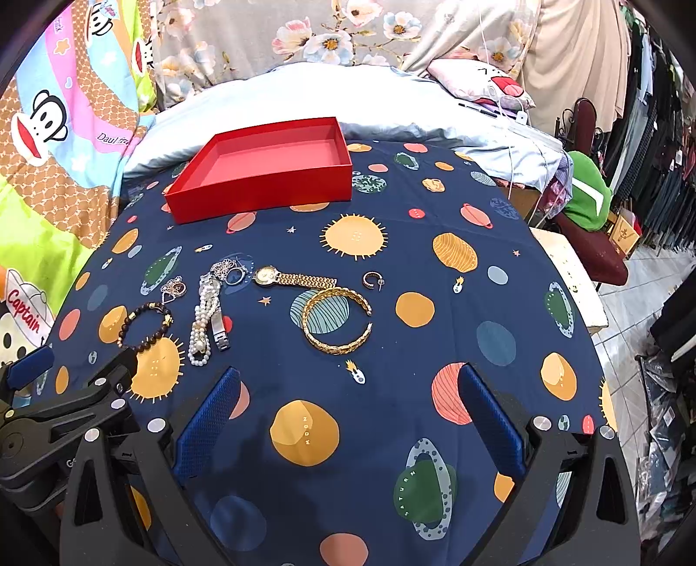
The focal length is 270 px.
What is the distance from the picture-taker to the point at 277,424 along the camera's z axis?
16.5 centimetres

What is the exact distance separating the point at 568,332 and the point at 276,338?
0.28 meters

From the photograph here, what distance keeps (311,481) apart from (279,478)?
21 mm

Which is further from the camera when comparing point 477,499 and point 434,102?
point 434,102

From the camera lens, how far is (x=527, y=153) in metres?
0.51

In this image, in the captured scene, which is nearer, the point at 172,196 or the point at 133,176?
the point at 172,196

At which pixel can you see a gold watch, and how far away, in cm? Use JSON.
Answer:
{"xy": [296, 279], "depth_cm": 24.5}

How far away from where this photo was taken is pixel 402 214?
0.31 meters

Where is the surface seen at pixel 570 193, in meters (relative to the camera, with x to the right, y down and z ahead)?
(0.727, -0.328, 0.618)

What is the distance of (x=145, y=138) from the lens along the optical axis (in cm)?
51.4

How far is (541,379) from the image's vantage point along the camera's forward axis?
0.592ft

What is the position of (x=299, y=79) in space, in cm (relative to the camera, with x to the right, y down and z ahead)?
(-20.5, -87.1, 83.0)

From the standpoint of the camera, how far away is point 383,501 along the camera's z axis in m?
0.13

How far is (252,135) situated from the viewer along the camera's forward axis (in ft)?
1.42

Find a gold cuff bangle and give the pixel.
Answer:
[337,322]

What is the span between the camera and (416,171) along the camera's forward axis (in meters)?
0.39

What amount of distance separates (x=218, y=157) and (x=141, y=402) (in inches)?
18.19

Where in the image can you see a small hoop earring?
(373, 280)

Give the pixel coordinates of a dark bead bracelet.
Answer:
(146, 327)

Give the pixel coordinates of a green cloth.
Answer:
[585,199]

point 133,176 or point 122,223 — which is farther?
point 133,176

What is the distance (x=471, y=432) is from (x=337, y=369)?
0.11 metres

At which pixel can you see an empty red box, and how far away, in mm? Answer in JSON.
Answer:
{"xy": [261, 192], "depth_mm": 296}
